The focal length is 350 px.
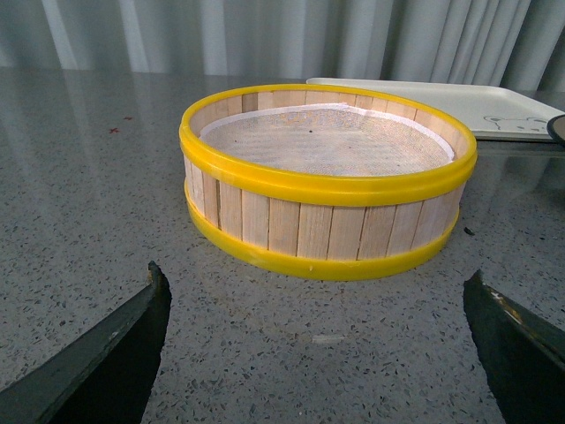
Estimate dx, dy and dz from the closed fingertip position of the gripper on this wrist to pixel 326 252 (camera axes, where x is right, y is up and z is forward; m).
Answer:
(0.016, 0.002, 0.099)

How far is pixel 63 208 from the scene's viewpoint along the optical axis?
0.264 meters

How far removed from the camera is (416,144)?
1.045 feet

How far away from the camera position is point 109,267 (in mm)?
212

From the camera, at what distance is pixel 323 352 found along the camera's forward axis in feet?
0.553

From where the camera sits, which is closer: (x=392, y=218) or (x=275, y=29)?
(x=392, y=218)

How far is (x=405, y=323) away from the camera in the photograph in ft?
0.610

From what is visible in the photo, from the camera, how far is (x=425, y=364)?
0.540ft

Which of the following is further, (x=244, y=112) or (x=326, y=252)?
(x=244, y=112)

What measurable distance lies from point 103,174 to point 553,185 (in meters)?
0.429

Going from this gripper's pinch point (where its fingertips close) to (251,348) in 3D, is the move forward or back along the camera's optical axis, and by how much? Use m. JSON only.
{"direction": "forward", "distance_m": 0.067}

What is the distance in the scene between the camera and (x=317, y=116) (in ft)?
1.211

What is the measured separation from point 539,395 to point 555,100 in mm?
825

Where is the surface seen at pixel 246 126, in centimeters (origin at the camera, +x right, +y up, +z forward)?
(-3.4, 8.8, 34.1)

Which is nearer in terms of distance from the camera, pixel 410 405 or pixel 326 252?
pixel 410 405

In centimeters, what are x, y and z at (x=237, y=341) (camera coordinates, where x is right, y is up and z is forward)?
(-2.2, -6.1, 17.2)

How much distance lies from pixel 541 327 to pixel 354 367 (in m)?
0.099

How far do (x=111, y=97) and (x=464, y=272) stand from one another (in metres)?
0.541

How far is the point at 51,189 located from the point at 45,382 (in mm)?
276

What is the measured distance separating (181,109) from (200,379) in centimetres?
42.3

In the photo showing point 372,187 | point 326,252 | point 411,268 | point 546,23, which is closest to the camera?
point 372,187

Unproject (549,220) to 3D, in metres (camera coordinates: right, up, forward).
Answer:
(0.217, -0.002, 0.283)

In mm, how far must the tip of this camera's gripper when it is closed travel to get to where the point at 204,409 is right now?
82

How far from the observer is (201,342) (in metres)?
0.170

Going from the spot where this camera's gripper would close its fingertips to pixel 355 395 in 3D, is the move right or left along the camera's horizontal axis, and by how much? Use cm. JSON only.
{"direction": "right", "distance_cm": 2.3}

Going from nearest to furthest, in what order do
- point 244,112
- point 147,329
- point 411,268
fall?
point 147,329 → point 411,268 → point 244,112

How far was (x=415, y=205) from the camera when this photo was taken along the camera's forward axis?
195 mm
